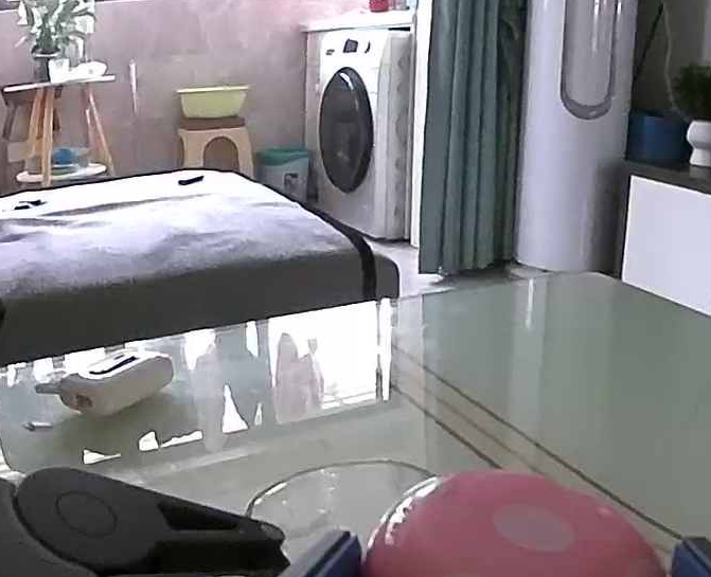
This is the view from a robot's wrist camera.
Please identify which of the spot at pixel (571, 78) and the spot at pixel (51, 257) is nearest the camera. Answer: the spot at pixel (51, 257)
closer one? the spot at pixel (696, 167) / the spot at pixel (465, 210) Answer: the spot at pixel (696, 167)
Find the distance between the spot at pixel (424, 458) and the camera. Answer: 52 cm
How far does the spot at pixel (590, 102) lie from the point of view of this shot? Answer: 233 cm
From the spot at pixel (571, 78), how far is the spot at pixel (590, 102)? Answer: 9 cm
I want to know how far the spot at pixel (588, 552) is from the camera. Answer: 13 cm
Between the spot at pixel (588, 552) and the spot at pixel (696, 167), what's the distance? Answer: 234 cm
